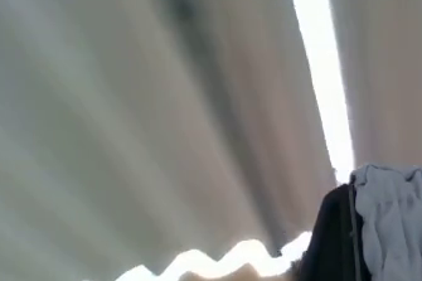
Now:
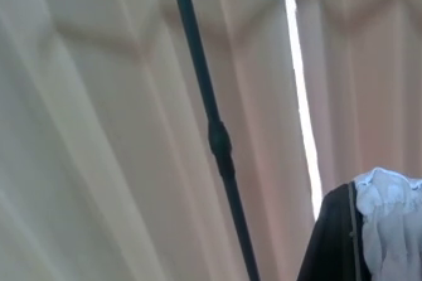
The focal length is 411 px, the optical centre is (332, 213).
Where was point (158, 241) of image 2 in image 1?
[144, 139]
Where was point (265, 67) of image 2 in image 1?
out of view
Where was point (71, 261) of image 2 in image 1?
[55, 165]
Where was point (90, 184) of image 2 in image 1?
[49, 71]
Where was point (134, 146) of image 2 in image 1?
[86, 16]
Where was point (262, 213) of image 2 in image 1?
[264, 101]
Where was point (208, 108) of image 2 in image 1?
out of view
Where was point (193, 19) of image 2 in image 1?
out of view
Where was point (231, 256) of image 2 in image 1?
[231, 154]
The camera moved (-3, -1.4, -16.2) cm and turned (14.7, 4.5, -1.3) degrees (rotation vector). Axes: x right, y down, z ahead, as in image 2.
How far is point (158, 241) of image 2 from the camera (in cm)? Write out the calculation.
Match in image 1: (144, 139)
Lens distortion: small
Without the rotation = (144, 139) rotated by (-14.7, -4.5, 1.3) degrees = (107, 240)
Parallax in x = 107 - 158 = -51 px
Pixels from centre = 107 - 332 = -225 px
Depth = (focal length * move right - pixels from centre * move ahead) / parallax = (411 * (-3) - (-225) * (-16.2)) / (-51) = (-1233 - 3645) / (-51) = -4878 / (-51) = 95.6 cm
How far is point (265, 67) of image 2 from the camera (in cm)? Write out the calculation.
Match in image 1: out of view, so can't triangulate
Depth by eye: about 78.0 cm
